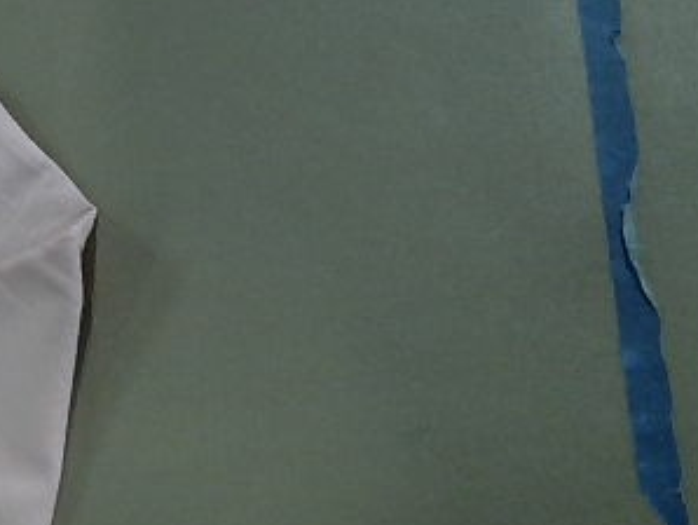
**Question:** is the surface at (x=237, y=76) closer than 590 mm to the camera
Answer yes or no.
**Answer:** yes

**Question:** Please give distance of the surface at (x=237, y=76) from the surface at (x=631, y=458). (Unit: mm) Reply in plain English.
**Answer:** Best guess: 145 mm.

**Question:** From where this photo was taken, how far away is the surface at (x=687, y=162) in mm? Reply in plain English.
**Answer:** The depth is 282 mm.

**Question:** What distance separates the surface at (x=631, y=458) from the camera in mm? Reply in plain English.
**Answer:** About 273 mm.

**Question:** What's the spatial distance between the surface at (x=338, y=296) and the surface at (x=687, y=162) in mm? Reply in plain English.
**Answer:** It's about 93 mm.

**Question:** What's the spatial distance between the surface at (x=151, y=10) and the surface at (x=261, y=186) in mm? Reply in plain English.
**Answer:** Just about 64 mm.

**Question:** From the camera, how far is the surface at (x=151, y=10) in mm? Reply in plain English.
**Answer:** Depth: 314 mm.

